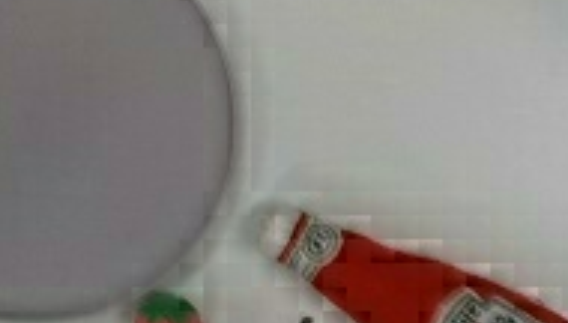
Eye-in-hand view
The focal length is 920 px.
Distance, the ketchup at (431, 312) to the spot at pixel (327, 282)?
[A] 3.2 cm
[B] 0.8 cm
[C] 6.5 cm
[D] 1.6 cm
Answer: C
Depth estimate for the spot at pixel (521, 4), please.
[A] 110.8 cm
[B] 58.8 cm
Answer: B
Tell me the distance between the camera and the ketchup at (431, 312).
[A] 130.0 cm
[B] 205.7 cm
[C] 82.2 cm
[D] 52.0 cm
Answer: D
